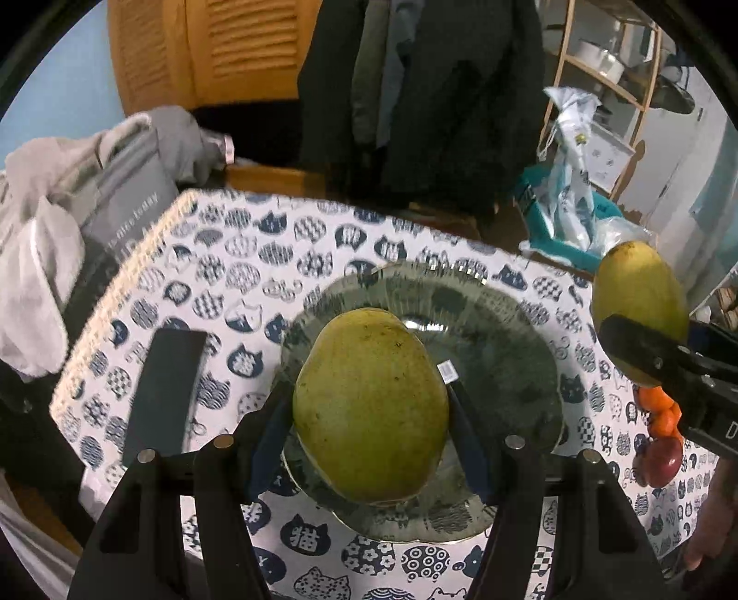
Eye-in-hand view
What's the range from the camera to the spot at 448,304? Roughly is fine.
around 30 centimetres
What's the range from the camera to the spot at 221,395? Roughly is fine.
around 24 centimetres
What's the range from the camera to the spot at 491,147? Roughly is fine.
around 46 centimetres
What's the range from the camera to the spot at 473,262? Roughly is fine.
around 32 centimetres
What's the range from the camera to the spot at 333,183? Roughly is fine.
around 69 centimetres
What's the range from the camera to the spot at 239,90? Roughly is fine.
around 47 centimetres
please estimate depth for the spot at 174,411
Roughly is fine.
around 21 centimetres
